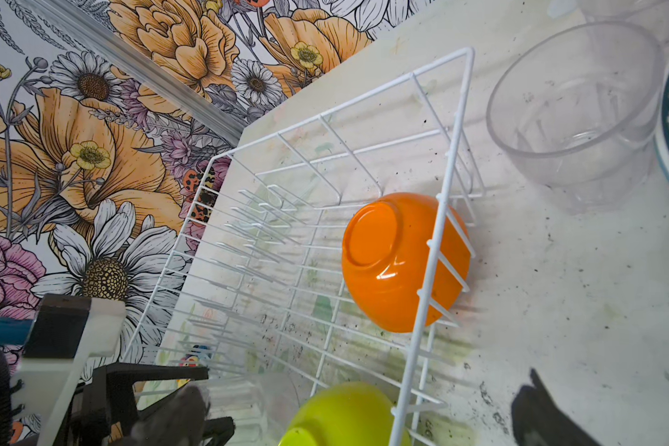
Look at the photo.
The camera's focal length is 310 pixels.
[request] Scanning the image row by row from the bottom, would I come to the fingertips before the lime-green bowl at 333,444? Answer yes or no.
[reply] No.
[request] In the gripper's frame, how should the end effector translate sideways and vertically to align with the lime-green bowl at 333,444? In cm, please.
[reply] 1.3 cm to the left / 12.0 cm down.
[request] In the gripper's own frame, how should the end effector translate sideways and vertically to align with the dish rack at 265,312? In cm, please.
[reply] 12.6 cm to the left / 21.6 cm down.
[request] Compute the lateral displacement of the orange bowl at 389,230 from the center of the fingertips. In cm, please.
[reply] 2.7 cm to the right.
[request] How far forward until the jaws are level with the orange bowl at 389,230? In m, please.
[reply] Approximately 0.146 m.
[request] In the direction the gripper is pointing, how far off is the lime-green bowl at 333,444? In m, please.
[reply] Approximately 0.059 m.
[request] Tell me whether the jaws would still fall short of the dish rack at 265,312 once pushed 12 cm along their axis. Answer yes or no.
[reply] Yes.
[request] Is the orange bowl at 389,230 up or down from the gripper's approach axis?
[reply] Down.
